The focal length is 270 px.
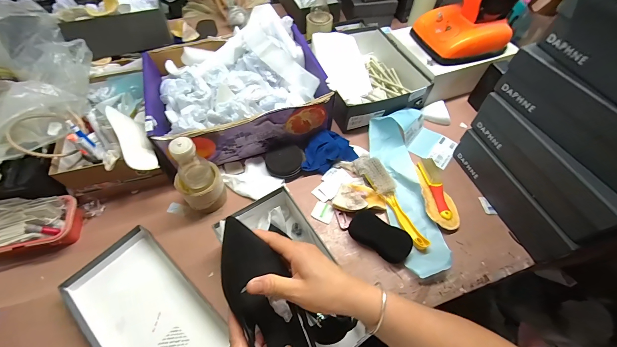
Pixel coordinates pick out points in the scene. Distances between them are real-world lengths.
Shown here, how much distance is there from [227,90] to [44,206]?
0.435m

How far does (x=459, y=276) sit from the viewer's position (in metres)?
0.528

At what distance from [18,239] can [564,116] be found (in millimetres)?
1010

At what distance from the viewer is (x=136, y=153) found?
1.740ft

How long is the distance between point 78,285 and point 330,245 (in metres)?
0.475

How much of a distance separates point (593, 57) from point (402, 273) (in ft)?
1.488

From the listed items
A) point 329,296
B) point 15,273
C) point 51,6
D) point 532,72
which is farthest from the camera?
point 51,6

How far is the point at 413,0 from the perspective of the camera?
92.0 cm

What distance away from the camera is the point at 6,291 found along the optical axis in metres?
0.521

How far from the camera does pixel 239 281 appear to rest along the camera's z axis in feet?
1.016

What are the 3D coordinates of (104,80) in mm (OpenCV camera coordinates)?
(-515, -235, 687)

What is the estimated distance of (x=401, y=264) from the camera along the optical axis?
0.543 meters

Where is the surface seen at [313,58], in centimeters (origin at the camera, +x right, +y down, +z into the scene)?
(1.2, -29.4, 69.5)

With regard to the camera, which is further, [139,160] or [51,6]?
[51,6]

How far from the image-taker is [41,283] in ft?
1.724

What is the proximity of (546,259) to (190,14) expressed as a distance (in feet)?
4.839

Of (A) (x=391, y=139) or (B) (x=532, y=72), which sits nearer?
(B) (x=532, y=72)

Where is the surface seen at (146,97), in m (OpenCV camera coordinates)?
(-0.358, -0.168, 0.603)

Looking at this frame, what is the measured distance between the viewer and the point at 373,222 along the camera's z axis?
1.874ft

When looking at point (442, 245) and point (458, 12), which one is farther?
point (458, 12)

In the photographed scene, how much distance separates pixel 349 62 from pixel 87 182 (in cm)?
69.2

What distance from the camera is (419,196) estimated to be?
2.000ft

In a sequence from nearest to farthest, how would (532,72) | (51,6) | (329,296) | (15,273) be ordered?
(329,296) → (532,72) → (15,273) → (51,6)
